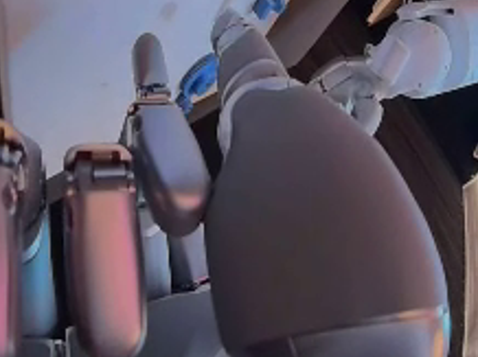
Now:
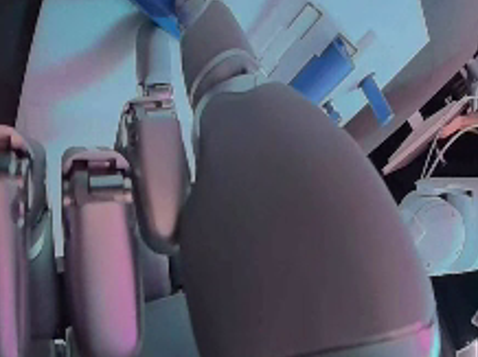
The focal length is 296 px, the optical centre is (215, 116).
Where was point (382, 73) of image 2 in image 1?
out of view
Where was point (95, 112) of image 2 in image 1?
out of view
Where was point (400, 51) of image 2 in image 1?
out of view
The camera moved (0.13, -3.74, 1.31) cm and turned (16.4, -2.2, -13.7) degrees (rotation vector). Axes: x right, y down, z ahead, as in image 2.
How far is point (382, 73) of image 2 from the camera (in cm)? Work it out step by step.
In image 1: out of view, so can't triangulate
Estimated depth ≈ 31.3 cm
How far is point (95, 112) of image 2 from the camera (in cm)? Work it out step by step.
In image 1: out of view, so can't triangulate
Estimated depth ≈ 15.8 cm
